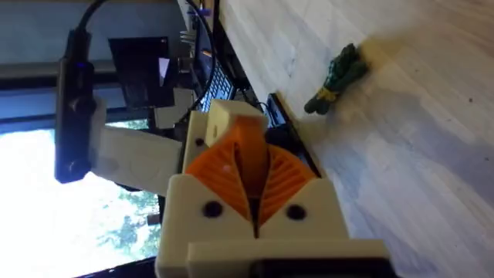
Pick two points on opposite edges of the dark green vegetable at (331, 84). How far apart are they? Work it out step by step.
True size ≈ 9.4 cm
Edges: (305, 111), (360, 55)
Apparent size = √((360 - 305)² + (111 - 55)²) = 78 px
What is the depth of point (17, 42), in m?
2.500
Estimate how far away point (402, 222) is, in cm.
27.2
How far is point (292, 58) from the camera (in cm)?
44.1
